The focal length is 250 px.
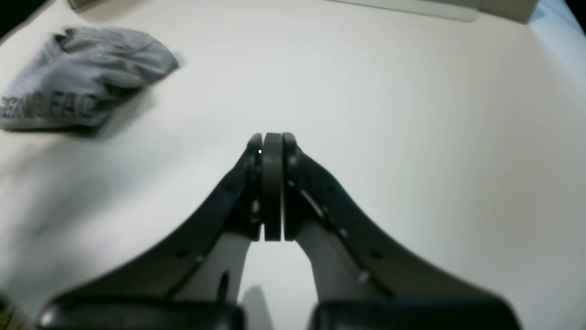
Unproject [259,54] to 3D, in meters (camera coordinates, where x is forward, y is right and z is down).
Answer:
(0.417, -0.055, -0.184)

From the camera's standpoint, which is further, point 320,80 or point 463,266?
point 320,80

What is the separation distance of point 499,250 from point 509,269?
0.061ft

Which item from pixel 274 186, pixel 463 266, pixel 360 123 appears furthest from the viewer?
pixel 360 123

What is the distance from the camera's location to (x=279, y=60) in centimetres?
41.1

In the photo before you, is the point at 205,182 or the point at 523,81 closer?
the point at 205,182

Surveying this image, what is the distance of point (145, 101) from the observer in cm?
35.0

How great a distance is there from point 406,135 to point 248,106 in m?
0.216

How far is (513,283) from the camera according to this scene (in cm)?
22.9

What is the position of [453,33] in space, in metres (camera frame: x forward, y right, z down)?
(0.467, 0.302, -0.248)

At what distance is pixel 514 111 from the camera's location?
1.170 ft

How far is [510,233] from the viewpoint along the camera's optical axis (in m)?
0.256

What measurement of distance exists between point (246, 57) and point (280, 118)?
145 mm

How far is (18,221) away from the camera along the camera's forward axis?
25.2 centimetres

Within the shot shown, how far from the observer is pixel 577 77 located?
1.319 feet

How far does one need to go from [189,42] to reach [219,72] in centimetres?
10.0

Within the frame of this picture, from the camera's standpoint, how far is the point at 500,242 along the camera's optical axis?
0.250 meters

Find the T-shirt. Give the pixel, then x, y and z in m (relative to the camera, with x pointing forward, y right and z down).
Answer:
[87, 69], at (0.316, -0.261, -0.122)
